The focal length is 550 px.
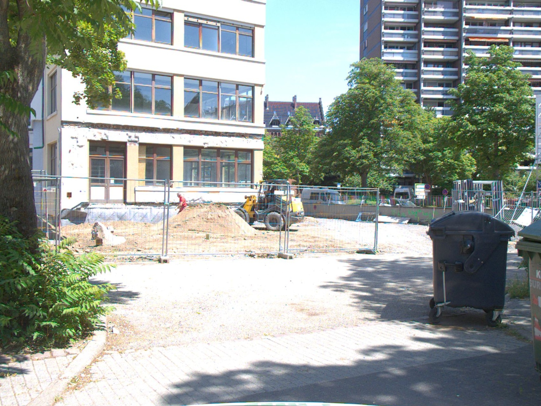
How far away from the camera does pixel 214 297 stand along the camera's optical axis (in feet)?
29.4

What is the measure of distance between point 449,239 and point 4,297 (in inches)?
211

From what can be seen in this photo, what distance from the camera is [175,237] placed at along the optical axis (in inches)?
834

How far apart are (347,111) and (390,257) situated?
31.3m

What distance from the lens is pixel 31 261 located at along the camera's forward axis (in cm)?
575

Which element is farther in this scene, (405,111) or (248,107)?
(405,111)

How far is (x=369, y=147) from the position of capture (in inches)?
1781

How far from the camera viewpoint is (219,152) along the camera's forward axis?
118ft

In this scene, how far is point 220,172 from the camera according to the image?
36116 mm

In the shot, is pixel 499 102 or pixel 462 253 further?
pixel 499 102

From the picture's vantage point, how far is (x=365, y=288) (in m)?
10.1

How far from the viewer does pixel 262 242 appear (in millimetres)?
19985

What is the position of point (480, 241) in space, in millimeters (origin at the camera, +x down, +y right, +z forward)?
(470, 2686, 7052)

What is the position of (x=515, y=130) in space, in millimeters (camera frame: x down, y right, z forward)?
(-4386, 15634, 35175)

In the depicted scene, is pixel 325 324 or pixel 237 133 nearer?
pixel 325 324

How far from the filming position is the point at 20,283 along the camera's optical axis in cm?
545

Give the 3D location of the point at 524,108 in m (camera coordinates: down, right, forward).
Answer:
(-5.51, 15.59, 33.83)

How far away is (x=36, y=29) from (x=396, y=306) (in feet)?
20.2

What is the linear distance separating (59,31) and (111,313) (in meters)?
3.56

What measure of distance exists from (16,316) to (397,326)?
4391 millimetres

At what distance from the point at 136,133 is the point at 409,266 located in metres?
22.9

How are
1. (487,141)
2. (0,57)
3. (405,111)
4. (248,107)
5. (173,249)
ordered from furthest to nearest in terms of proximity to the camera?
1. (405,111)
2. (248,107)
3. (487,141)
4. (173,249)
5. (0,57)

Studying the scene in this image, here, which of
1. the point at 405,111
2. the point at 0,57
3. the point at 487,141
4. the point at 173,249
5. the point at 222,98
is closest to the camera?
the point at 0,57
